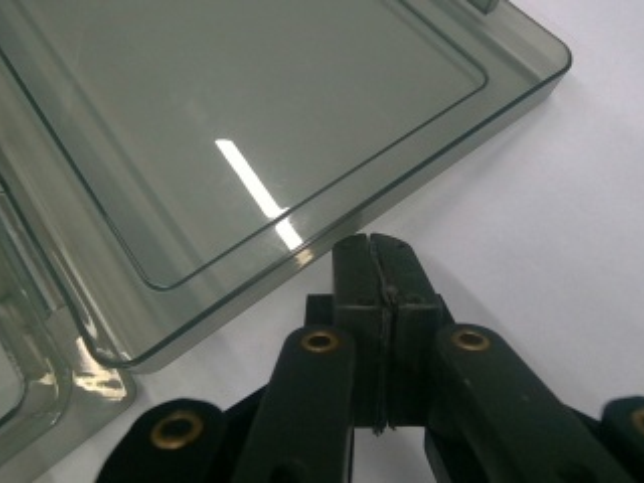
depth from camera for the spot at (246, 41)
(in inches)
The depth of the spot at (246, 41) is 5.5 in.
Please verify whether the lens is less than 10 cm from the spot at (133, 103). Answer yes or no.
no
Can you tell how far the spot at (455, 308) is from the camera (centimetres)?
The distance from the camera to the spot at (455, 308) is 10.9 cm.
